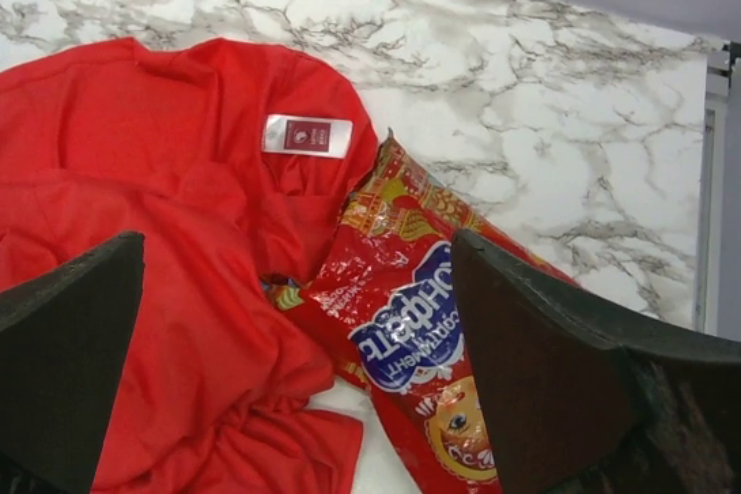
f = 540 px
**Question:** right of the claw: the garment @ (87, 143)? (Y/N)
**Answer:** N.

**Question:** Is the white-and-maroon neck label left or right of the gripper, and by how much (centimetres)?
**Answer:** Left 1.5 cm.

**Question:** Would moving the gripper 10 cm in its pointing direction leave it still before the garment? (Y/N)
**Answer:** Y.

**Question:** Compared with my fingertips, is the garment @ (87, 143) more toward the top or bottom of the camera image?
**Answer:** Top.

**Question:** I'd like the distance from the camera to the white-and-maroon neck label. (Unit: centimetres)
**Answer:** About 45.8 cm.

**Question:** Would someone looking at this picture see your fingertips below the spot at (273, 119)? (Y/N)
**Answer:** Y.

